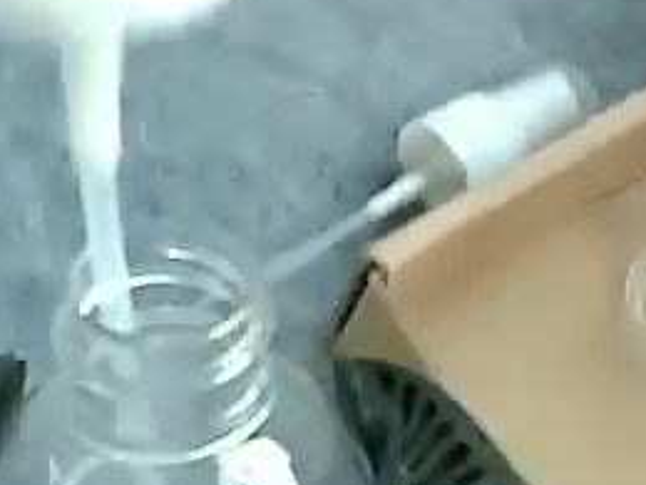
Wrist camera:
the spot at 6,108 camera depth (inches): 9.5
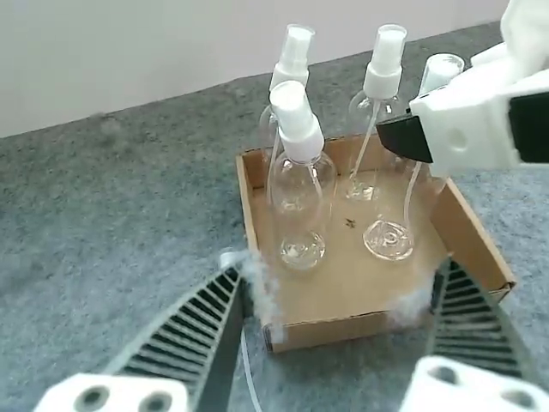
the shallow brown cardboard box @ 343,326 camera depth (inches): 9.1
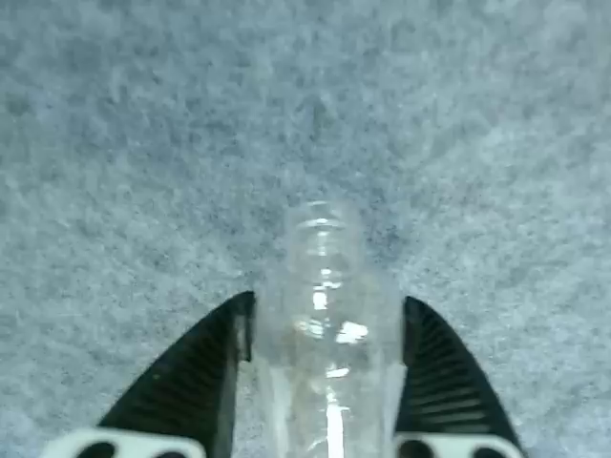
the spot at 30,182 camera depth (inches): 5.0
